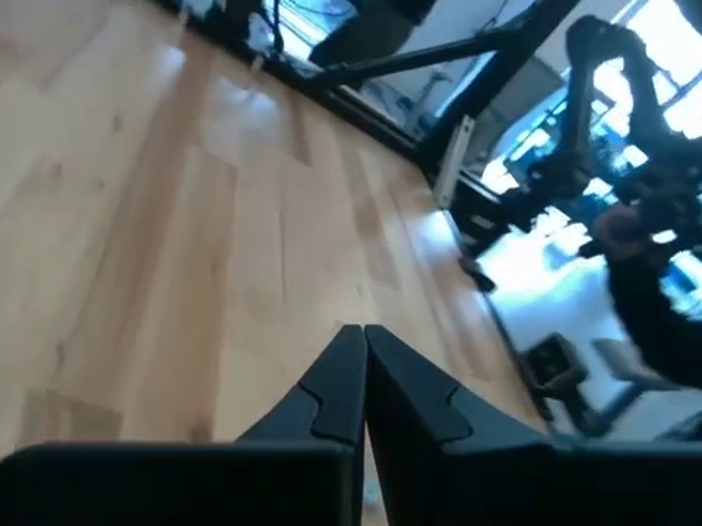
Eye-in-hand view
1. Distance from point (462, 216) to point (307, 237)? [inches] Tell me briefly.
The 3D distance between point (307, 237) and point (462, 216) comes to 20.4 inches.
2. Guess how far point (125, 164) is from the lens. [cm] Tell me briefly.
Relative to the camera, point (125, 164) sits at a depth of 33.1 centimetres.
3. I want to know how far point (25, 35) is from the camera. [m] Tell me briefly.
Point (25, 35) has a depth from the camera of 0.362 metres.
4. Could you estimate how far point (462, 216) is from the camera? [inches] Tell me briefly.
The estimated depth of point (462, 216) from the camera is 34.4 inches.
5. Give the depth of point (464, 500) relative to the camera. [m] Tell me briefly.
The depth of point (464, 500) is 0.051 metres.
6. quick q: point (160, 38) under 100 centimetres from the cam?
Yes
